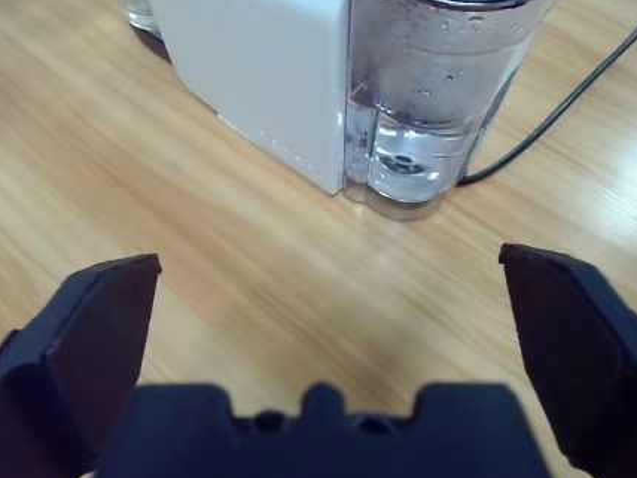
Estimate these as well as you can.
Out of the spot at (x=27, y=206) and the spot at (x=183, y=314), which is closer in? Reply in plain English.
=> I'd say the spot at (x=183, y=314).
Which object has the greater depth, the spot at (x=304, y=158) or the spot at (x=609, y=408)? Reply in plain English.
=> I'd go with the spot at (x=304, y=158).
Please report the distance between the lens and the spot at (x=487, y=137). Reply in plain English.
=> 360 mm, roughly.
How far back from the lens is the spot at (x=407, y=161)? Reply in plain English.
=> That's 271 mm.
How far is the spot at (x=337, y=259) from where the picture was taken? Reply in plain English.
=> Its depth is about 311 mm.
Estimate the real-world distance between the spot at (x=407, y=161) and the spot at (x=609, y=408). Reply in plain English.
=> Somewhere around 212 mm.
